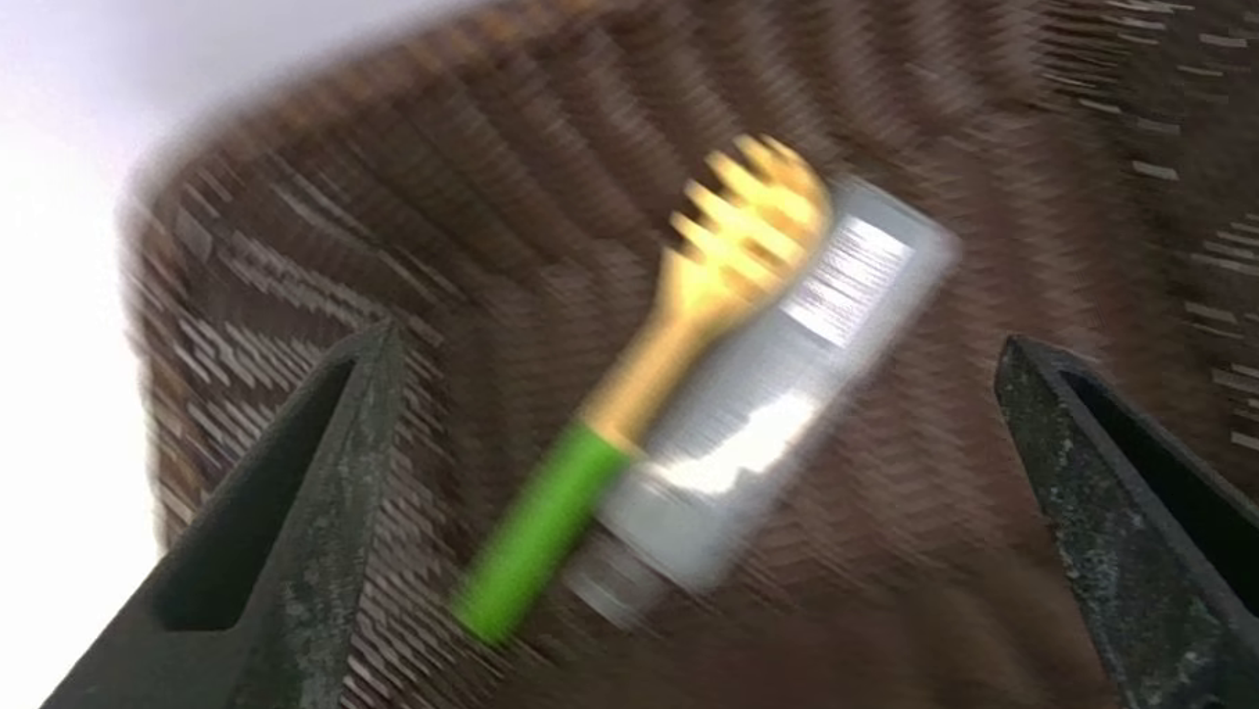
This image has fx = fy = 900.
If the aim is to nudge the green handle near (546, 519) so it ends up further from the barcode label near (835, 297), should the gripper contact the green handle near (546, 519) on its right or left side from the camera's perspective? right
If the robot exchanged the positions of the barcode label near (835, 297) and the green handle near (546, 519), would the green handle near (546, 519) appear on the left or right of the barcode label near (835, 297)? right
